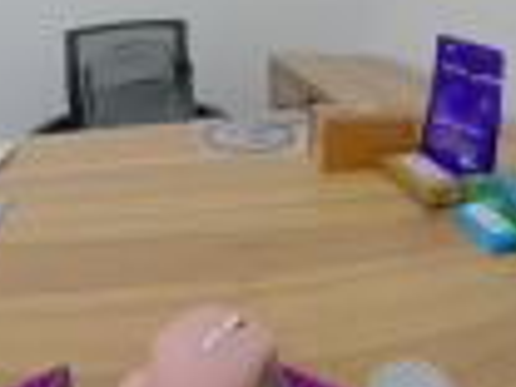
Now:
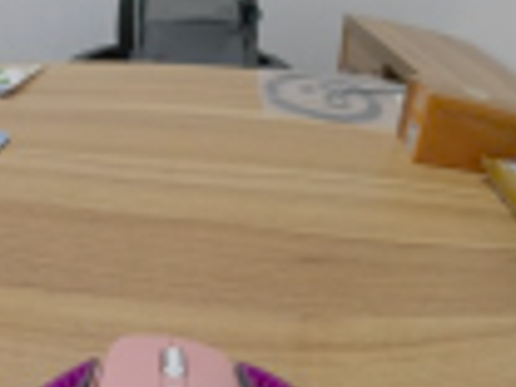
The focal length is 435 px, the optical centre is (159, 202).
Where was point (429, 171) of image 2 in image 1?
[334, 176]
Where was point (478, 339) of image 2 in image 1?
[374, 277]
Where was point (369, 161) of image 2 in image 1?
[285, 177]
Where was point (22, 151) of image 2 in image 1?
[23, 208]
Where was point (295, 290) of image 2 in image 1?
[234, 266]
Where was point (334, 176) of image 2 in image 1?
[258, 192]
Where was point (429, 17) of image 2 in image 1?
[350, 41]
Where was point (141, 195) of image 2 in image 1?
[120, 226]
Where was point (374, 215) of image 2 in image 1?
[289, 213]
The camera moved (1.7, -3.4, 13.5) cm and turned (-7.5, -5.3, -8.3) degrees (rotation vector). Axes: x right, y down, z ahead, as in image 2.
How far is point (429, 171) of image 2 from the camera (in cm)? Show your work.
Same point in image 1: (334, 176)
Lens distortion: too large to triangulate
Estimated depth ≈ 37.3 cm
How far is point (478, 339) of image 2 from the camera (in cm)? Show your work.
Same point in image 1: (374, 277)
Lens distortion: too large to triangulate
Estimated depth ≈ 20.4 cm
